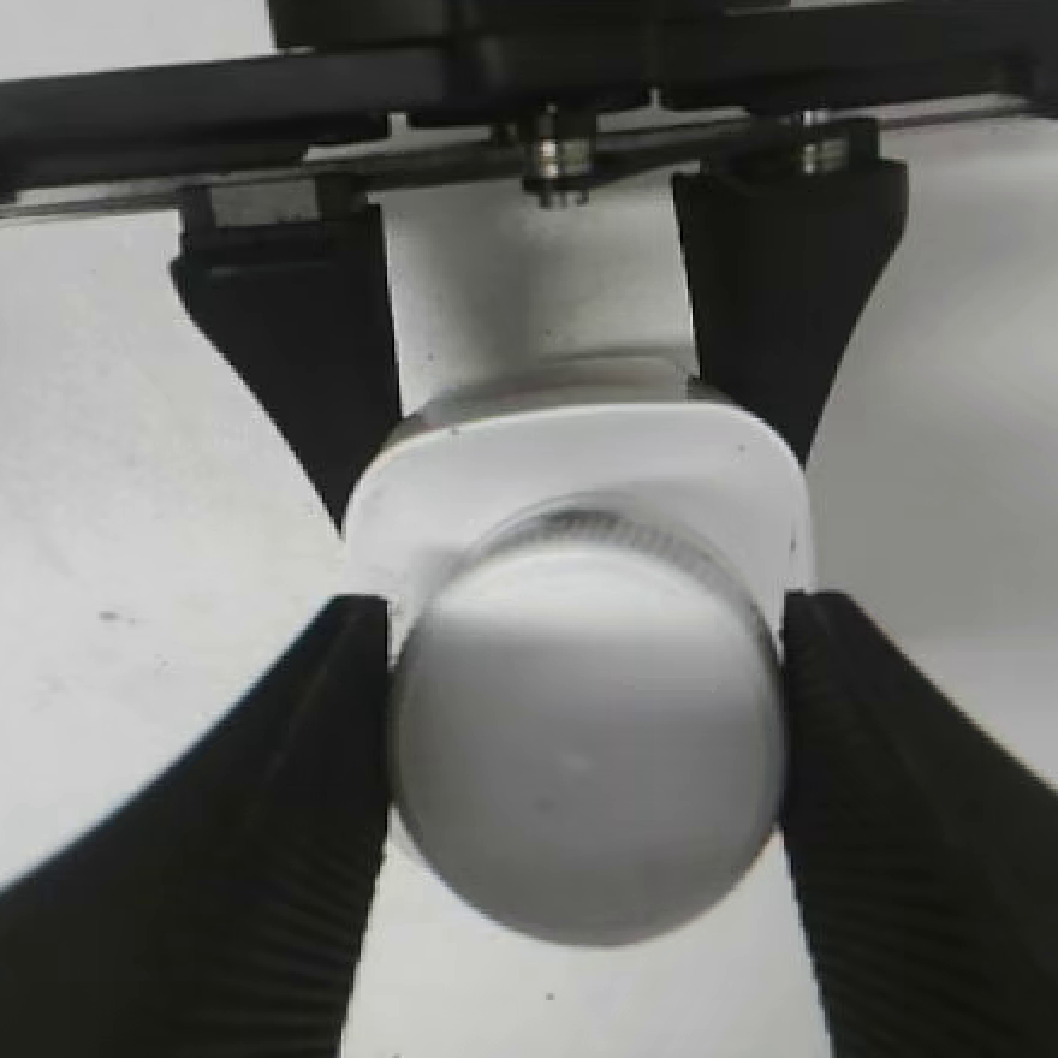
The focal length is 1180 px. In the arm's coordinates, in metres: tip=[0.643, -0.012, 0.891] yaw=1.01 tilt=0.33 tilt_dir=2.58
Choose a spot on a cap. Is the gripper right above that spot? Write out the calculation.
Cap: at (585, 751)
Where the gripper would land: (590, 684)
Error right in the picture ≈ -0.001 m
Error up in the picture ≈ -0.001 m
Picture right, in the arm's axes = (cos(yaw), sin(yaw)) = (cos(1.01), sin(1.01)) = (0.532, 0.847)
Picture up, in the arm's axes = (-sin(yaw), cos(yaw)) = (-0.847, 0.532)
Move = error right * picture right + error up * picture up = -0.001 * (0.532, 0.847) + (-0.001) * (-0.847, 0.532) = (0.000, -0.001) m
New position = tip + move = (0.643, -0.012) + (0.000, -0.001) = (0.643, -0.013) m
Length of the move = sqrt(0.000^2 + (-0.001)^2) = 0.001 m
Lined up (within 0.02 m)? 0.001 < 0.02, so yes
